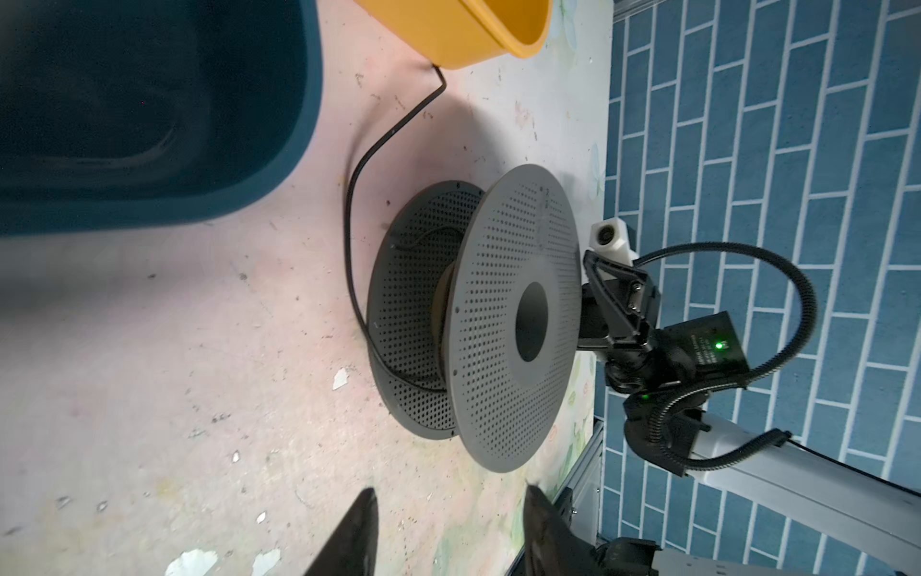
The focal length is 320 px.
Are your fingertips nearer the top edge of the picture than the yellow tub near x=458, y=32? no
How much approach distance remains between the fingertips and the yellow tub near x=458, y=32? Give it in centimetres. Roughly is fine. roughly 16 centimetres
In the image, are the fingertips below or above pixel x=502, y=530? above
